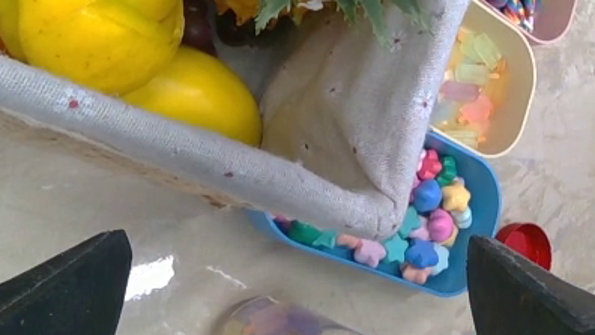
**fingertips—the blue oblong plastic tray at [474, 167] distance?**
300 millimetres

**Relative to my gripper, is the red lid at [526, 238] on the left or the right?**
right

**Forward gap along the gripper's pointing direction between gripper tips and the red lid at [526, 238]?**
196 millimetres

